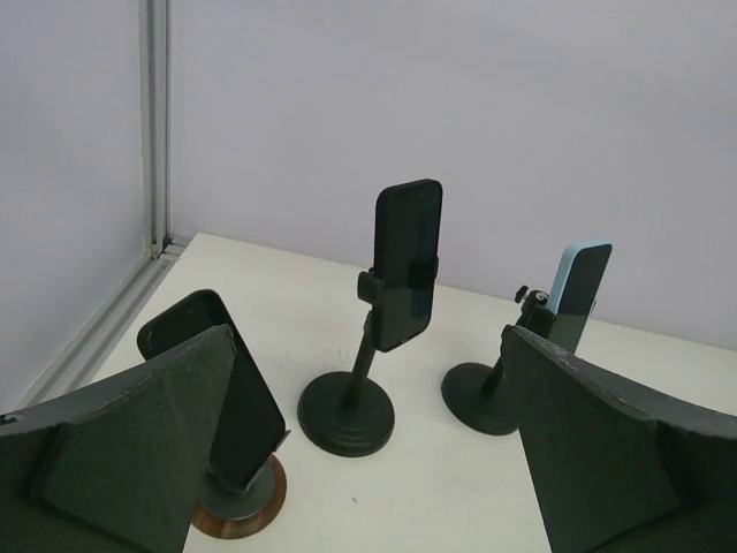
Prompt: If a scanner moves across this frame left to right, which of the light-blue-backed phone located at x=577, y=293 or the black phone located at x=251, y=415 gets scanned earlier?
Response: the black phone

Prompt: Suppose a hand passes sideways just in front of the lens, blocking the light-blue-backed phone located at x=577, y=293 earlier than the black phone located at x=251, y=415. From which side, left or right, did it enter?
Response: right

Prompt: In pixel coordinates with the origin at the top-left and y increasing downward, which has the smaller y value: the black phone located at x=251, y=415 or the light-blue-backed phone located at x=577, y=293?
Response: the light-blue-backed phone

